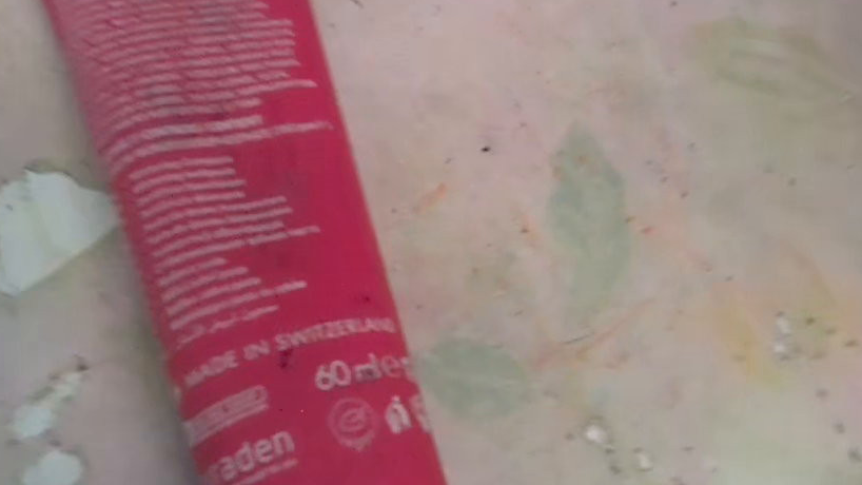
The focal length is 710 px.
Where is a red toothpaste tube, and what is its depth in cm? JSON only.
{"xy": [184, 21], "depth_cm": 11.2}
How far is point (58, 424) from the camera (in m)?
0.10
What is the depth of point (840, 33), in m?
0.17
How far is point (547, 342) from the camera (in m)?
0.13
